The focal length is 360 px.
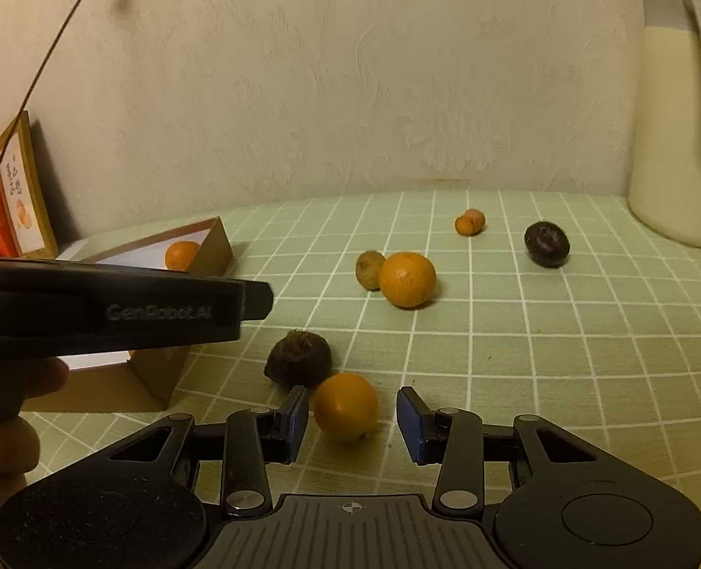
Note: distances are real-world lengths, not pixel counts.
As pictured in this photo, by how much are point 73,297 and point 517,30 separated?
0.449m

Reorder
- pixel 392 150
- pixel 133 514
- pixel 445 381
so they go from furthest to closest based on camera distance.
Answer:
pixel 392 150
pixel 445 381
pixel 133 514

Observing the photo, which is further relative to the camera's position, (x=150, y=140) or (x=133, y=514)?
(x=150, y=140)

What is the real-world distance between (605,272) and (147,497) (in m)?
0.314

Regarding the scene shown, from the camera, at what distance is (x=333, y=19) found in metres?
0.349

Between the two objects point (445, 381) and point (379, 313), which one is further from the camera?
point (379, 313)

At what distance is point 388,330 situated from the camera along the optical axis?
23.8cm

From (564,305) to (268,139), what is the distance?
41.1 centimetres

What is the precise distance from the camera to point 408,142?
1.382ft

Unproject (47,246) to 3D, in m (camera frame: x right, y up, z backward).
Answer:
(-0.664, 0.097, -0.591)

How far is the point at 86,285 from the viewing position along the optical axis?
67 mm

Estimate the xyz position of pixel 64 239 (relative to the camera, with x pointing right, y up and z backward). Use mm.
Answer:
(-706, 125, -692)

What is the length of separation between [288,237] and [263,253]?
3.4cm

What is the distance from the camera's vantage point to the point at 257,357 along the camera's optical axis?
23.9cm

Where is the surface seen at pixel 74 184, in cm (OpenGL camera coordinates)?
(-58.2, 22.3, -58.6)

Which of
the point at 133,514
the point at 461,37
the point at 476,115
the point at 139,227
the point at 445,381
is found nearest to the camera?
the point at 133,514

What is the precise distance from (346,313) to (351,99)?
28.7 cm

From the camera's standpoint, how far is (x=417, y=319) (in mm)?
242

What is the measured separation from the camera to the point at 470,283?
26.3 centimetres

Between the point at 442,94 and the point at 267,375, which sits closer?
the point at 267,375

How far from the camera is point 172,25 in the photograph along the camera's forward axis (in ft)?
1.237

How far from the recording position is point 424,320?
0.788 feet

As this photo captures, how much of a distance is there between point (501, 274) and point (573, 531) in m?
0.244
